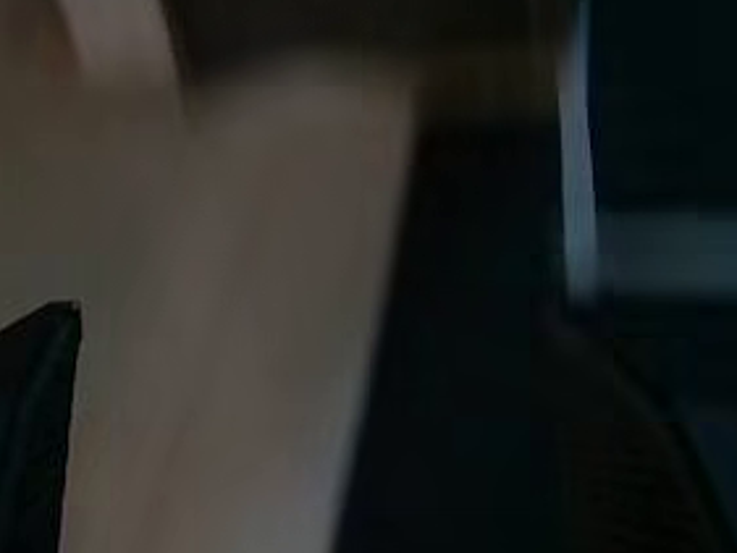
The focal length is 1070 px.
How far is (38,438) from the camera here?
8.4 centimetres

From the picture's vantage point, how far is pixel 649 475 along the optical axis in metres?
0.09

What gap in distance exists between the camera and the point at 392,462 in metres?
0.94

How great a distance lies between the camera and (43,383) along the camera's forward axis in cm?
8.9

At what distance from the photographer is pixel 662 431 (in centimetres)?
8.8

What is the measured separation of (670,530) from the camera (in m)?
0.08

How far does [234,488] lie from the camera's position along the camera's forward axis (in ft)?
3.10

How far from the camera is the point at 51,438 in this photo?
8.7cm

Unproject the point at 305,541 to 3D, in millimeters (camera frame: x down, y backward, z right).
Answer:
(215, -901, -54)

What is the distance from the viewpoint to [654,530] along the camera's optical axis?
0.283 feet

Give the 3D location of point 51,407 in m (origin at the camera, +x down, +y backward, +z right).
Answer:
(0.011, -0.089, -0.027)
